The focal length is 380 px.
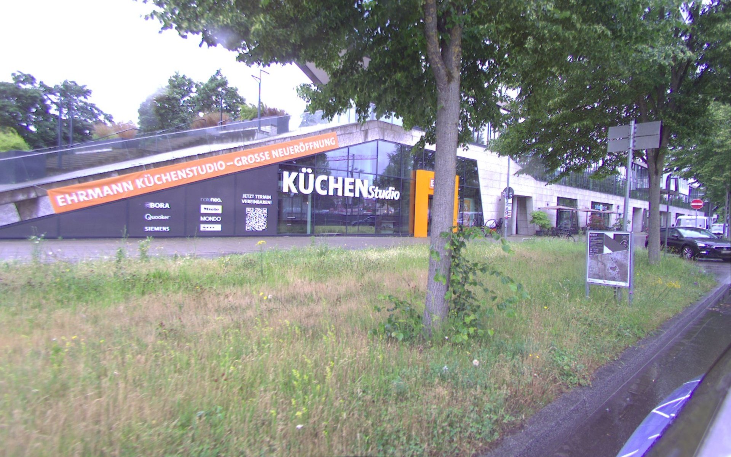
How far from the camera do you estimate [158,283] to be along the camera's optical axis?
5739mm

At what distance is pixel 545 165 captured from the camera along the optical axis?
13862 millimetres

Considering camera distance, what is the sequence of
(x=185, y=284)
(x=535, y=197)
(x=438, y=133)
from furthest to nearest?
1. (x=535, y=197)
2. (x=185, y=284)
3. (x=438, y=133)

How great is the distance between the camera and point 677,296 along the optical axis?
6.71 meters

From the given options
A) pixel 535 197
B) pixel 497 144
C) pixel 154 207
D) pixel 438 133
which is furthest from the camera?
pixel 535 197

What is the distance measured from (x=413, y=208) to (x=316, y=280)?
686 inches

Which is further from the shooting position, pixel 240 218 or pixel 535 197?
pixel 535 197

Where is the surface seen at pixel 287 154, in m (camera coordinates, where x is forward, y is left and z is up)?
(17.86, 3.47, 3.17)

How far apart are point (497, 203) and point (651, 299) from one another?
24.2 m

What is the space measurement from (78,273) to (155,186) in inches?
381

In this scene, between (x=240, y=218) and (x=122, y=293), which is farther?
(x=240, y=218)

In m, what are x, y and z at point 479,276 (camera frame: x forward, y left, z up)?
(7.67, -2.42, -1.02)

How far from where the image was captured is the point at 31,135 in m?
32.3

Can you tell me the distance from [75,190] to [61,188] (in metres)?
0.40

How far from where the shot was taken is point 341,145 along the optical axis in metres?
19.7

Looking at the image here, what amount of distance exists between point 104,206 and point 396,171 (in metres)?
30.9

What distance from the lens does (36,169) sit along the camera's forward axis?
14591mm

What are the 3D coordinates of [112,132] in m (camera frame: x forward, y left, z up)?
(22.42, 14.72, 5.25)

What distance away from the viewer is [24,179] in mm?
14265

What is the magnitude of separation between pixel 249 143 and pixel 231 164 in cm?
134

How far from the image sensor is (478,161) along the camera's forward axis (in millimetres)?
27869

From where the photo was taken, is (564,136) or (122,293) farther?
(564,136)

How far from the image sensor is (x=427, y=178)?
2351 centimetres
